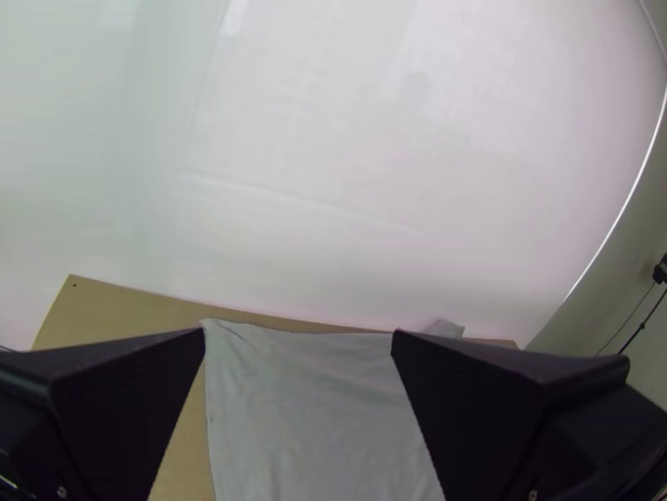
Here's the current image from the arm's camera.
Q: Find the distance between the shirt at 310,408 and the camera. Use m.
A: 0.470 meters.
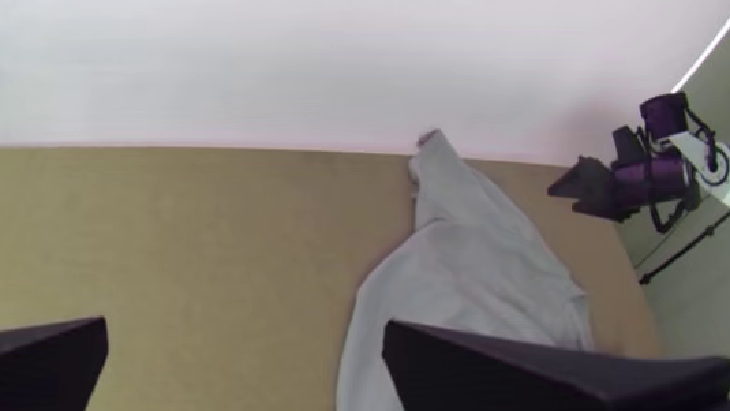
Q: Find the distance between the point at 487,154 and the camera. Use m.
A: 0.805 meters.
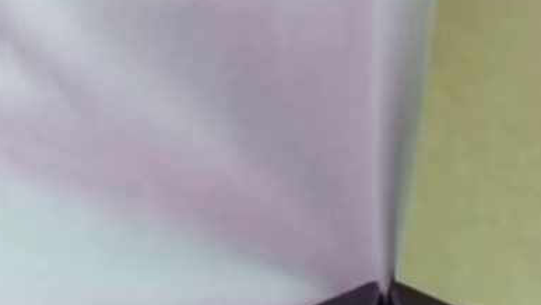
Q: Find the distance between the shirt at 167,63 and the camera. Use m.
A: 0.220 meters.
